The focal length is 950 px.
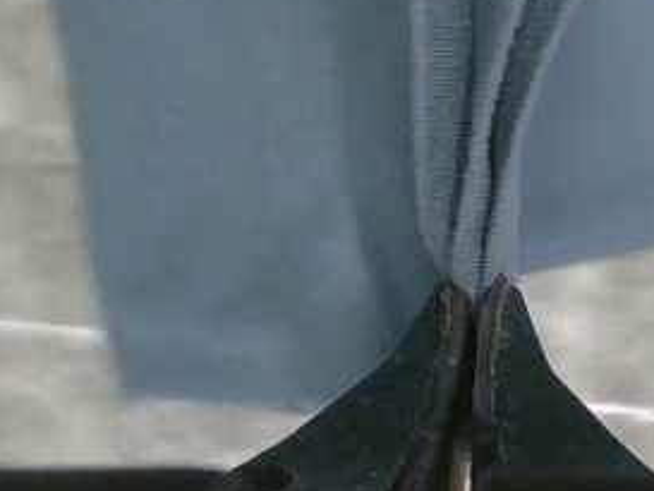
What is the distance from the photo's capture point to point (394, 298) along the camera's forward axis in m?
0.228

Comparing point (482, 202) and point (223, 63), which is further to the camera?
point (223, 63)

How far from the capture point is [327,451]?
0.086 m

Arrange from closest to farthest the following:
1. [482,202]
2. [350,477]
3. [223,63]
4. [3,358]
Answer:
1. [350,477]
2. [482,202]
3. [223,63]
4. [3,358]

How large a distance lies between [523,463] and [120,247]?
0.549 ft

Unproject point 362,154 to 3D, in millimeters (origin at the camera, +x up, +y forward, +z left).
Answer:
(21, 221, -9)

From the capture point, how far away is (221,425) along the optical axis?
0.830 feet

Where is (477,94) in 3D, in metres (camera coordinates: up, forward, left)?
(0.022, 0.137, -0.022)

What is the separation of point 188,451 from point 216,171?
0.076 meters

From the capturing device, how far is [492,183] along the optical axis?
0.464ft

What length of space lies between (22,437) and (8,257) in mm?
45

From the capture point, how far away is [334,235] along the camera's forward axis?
0.741 feet

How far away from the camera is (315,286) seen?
0.230m

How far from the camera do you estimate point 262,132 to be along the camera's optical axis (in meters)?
0.222

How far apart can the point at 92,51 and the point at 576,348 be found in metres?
0.147

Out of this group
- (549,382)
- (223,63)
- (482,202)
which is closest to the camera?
(549,382)

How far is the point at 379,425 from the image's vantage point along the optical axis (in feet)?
0.302

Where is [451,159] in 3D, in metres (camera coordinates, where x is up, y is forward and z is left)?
(0.013, 0.142, -0.019)

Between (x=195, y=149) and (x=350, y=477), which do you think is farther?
(x=195, y=149)

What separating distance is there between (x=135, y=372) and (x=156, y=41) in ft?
0.264

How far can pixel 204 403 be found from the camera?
251 millimetres

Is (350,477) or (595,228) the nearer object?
(350,477)
